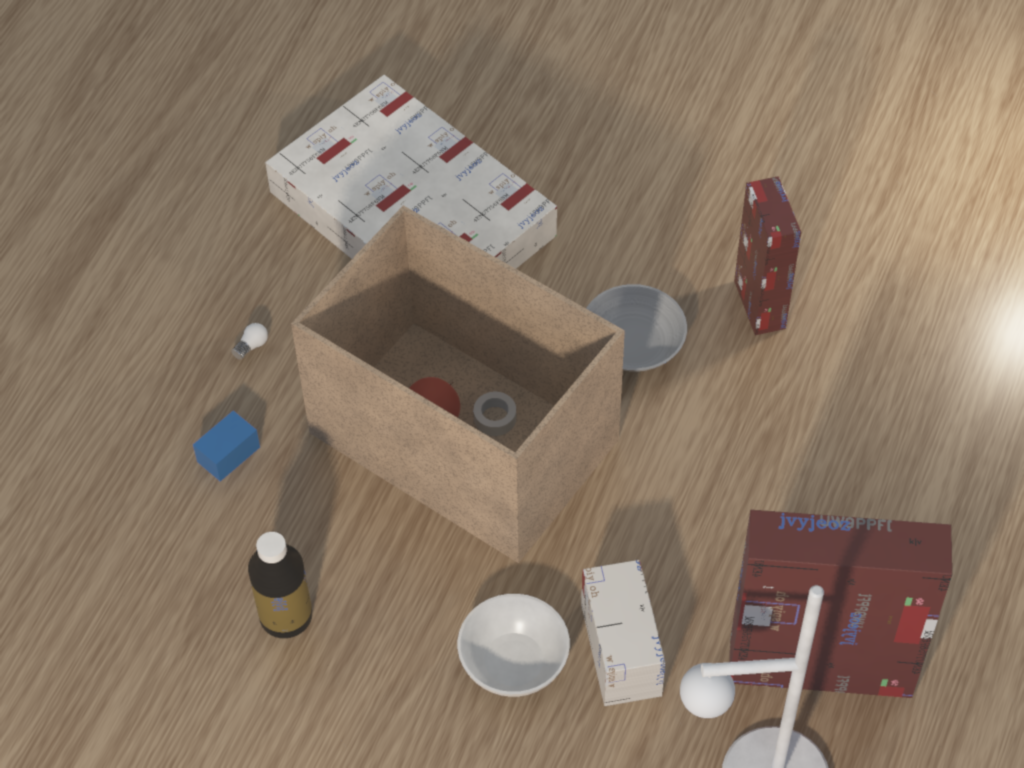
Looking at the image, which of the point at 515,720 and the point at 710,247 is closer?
the point at 515,720

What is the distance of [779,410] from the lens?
2509 mm

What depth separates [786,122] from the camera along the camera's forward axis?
275.6cm

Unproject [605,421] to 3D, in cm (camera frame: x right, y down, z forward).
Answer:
(10.5, 4.2, 241.0)

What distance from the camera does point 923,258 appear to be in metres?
2.631

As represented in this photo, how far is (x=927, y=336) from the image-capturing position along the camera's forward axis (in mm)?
2566

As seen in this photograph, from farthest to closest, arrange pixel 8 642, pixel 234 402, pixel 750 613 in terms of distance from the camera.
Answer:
pixel 234 402 > pixel 8 642 > pixel 750 613

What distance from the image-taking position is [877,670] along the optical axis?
2.255 metres

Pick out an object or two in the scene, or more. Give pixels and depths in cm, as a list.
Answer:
- block (226,446): 244.6 cm
- bowl (643,324): 257.6 cm

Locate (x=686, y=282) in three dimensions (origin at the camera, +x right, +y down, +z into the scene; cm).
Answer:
(21.3, -12.4, 261.5)

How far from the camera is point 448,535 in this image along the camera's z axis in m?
2.421

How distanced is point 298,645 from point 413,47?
0.888m

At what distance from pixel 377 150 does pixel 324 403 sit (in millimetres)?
400

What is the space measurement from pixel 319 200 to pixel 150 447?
37.3 cm

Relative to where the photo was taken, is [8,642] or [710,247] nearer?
[8,642]

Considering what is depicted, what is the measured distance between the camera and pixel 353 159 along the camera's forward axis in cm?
265.2

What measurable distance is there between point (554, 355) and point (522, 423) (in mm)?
113

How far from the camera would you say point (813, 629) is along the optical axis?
6.417 ft
